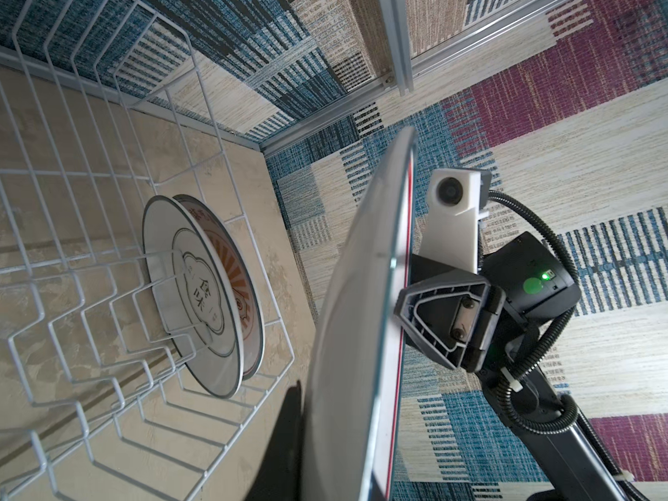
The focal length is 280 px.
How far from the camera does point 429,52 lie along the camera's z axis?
61.4 cm

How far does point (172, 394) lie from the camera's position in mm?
342

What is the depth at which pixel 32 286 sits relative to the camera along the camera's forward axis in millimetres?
240

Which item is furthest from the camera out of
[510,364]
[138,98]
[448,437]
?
[448,437]

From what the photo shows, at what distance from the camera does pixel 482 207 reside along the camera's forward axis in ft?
0.765

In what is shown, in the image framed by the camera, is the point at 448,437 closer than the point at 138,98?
No

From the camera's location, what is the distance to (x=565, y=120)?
1.905 feet

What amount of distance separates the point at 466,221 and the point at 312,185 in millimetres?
573

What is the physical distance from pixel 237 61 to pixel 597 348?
850 mm

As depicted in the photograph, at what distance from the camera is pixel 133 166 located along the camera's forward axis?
1.209 feet

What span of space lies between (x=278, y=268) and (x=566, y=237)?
60.2 centimetres

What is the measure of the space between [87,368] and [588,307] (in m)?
0.824

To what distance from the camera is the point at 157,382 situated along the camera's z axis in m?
0.313

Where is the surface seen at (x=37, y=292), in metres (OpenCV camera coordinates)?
(-0.267, 0.035, 0.241)

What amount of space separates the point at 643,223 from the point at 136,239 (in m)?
0.852

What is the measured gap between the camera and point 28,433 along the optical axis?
21.6 centimetres

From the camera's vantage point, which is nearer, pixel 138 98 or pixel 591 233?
pixel 138 98

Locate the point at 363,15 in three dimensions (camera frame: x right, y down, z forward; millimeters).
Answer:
(48, -359, 456)

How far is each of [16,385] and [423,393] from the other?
73.6cm

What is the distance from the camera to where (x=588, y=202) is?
0.585m

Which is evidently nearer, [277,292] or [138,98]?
[138,98]

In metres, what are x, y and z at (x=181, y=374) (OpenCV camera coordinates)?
(-0.197, 0.149, 0.358)

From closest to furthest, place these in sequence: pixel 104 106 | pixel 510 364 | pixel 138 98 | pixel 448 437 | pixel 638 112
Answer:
pixel 510 364, pixel 104 106, pixel 138 98, pixel 638 112, pixel 448 437
